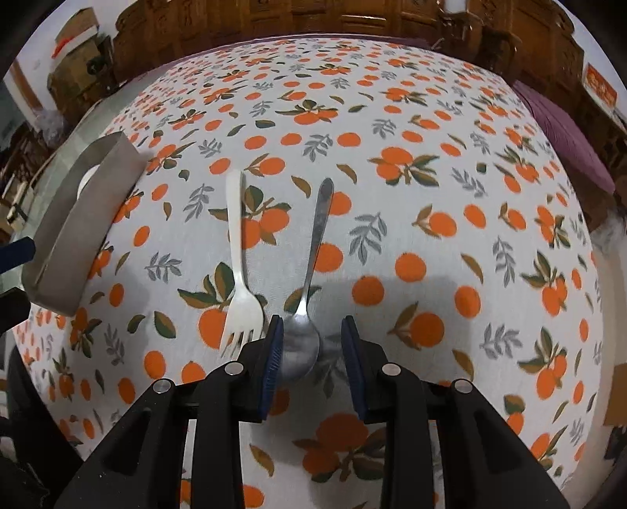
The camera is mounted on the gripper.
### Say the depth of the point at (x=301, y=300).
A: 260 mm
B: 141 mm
B

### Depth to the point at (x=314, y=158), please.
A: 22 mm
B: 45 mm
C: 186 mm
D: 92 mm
C

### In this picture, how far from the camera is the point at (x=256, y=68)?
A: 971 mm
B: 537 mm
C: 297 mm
C

